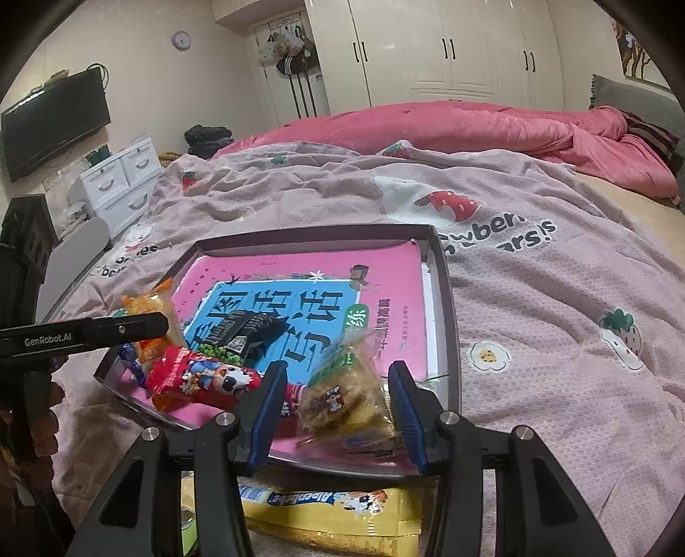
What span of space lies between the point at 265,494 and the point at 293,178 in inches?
18.58

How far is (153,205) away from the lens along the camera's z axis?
0.565 m

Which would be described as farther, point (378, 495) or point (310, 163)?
point (310, 163)

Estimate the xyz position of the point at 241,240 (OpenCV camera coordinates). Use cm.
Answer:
(-12.2, -7.4, 30.6)

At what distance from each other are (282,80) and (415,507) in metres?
3.552

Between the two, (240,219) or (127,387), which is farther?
(240,219)

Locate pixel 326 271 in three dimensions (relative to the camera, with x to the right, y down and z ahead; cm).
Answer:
(-1.2, -2.9, 26.4)

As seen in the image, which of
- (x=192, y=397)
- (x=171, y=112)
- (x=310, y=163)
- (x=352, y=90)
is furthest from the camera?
(x=352, y=90)

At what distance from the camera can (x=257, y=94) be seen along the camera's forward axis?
236.8cm

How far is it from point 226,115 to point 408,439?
296.8cm

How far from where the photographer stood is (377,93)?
183.8 cm

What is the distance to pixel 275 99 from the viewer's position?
248.1 cm

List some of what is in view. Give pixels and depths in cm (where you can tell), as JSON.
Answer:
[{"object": "pink duvet", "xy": [471, 128], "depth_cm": 49.2}, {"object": "strawberry-print blanket", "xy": [534, 300], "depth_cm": 17.5}, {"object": "yellow Alpenliebe bag", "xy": [334, 510], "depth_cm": 9.2}, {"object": "red packet", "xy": [197, 377], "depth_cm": 13.3}, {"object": "clear biscuit packet", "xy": [346, 398]}, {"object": "black pea packet", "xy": [246, 332], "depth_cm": 18.7}]

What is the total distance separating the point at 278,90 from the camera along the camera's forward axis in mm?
2379

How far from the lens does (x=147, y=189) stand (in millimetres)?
1116

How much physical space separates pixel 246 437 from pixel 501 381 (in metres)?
0.153

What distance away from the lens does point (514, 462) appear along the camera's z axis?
0.054 metres

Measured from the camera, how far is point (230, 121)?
208.5cm
